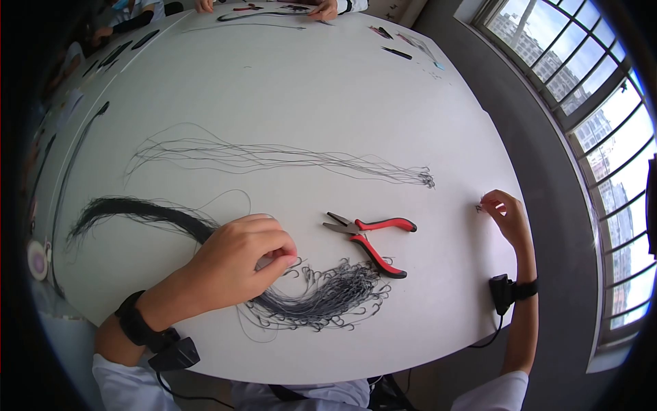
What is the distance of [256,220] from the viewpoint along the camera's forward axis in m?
0.193

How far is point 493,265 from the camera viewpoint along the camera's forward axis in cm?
30.5

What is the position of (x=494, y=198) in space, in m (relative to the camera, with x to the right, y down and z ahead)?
(0.277, -0.016, 0.310)

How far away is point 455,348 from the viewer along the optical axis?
23.4 cm

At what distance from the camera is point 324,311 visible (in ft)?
0.692

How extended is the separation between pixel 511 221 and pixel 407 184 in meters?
0.195

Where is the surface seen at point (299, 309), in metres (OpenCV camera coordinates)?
(-0.046, 0.109, 0.204)

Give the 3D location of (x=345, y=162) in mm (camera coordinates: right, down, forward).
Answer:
(4, -62, 291)

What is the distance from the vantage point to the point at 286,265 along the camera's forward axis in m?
0.198

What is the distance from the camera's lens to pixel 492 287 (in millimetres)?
281

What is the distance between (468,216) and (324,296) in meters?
0.280

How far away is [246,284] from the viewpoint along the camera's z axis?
15.5 cm

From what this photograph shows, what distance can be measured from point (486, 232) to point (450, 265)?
0.125 meters

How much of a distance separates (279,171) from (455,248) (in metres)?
0.281

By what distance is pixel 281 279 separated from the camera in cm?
21.5

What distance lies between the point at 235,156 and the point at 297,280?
0.178 meters

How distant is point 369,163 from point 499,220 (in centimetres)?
24.8

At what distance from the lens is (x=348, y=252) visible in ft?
0.805
